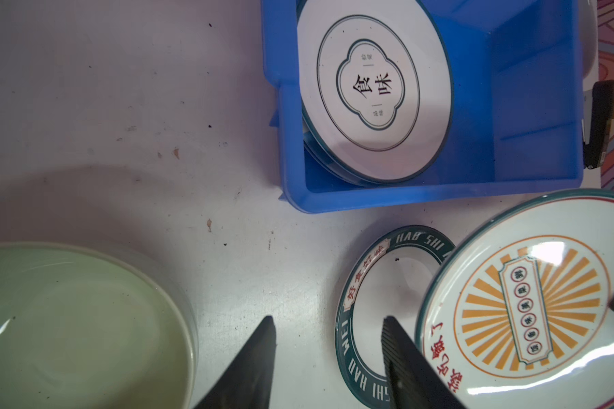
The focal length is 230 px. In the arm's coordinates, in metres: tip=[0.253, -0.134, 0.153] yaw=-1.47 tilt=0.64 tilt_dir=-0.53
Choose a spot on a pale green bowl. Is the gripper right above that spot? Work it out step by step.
Pale green bowl: at (96, 345)
Where the gripper would land: (268, 261)
Offset right in the picture ≈ -0.128 m
Offset up in the picture ≈ -0.049 m
Picture right, in the arm's axes = (cos(yaw), sin(yaw)) = (cos(-1.47), sin(-1.47)) = (0.101, -0.995)
Picture up, in the arm's axes = (-sin(yaw), cos(yaw)) = (0.995, 0.101)
Move = offset right × picture right + offset up × picture up = -0.128 × (0.101, -0.995) + (-0.049) × (0.995, 0.101) = (-0.062, 0.122) m
New position = tip + move = (0.253, -0.134) + (-0.062, 0.122) = (0.191, -0.012) m
Length of the move = √((-0.062)² + 0.122²) = 0.137 m
Lined up (within 0.02 m)? 0.137 ≥ 0.02, so no
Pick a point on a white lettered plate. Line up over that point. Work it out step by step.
White lettered plate: at (524, 339)
Where the gripper would land: (268, 261)
Offset right in the picture ≈ 0.189 m
Offset up in the picture ≈ -0.055 m
Picture right, in the arm's axes = (cos(yaw), sin(yaw)) = (cos(-1.47), sin(-1.47)) = (0.101, -0.995)
Picture up, in the arm's axes = (-sin(yaw), cos(yaw)) = (0.995, 0.101)
Move = offset right × picture right + offset up × picture up = 0.189 × (0.101, -0.995) + (-0.055) × (0.995, 0.101) = (-0.036, -0.194) m
New position = tip + move = (0.253, -0.134) + (-0.036, -0.194) = (0.217, -0.328) m
Length of the move = √((-0.036)² + (-0.194)²) = 0.197 m
Already lined up (within 0.02 m)? 0.197 ≥ 0.02, so no
